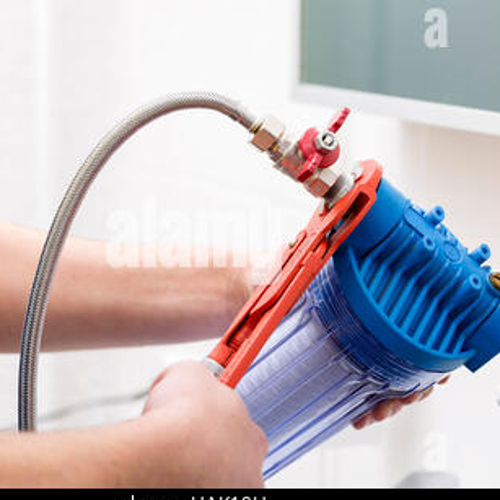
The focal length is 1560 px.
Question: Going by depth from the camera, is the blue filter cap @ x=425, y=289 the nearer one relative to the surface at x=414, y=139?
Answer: Yes

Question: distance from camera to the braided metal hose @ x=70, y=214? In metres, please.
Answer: 1.28 m

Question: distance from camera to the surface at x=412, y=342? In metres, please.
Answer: 1.30 m

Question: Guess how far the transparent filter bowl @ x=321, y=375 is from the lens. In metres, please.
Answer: 1.38 m

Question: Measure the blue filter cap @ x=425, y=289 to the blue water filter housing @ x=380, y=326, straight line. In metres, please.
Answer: 0.05 m

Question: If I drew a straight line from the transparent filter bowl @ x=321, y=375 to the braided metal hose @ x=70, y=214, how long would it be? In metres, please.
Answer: 0.27 m

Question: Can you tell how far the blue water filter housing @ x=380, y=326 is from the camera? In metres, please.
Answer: 1.30 m

